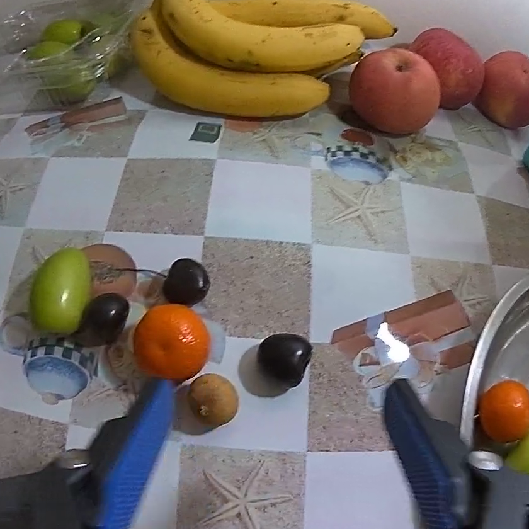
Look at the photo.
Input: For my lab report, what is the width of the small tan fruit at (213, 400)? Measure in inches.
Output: About 1.0 inches
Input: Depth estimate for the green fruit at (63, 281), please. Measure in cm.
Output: About 18.9 centimetres
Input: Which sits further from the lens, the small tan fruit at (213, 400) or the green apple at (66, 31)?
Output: The green apple
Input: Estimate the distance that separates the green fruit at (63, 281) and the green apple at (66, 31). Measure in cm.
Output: About 29.0 centimetres
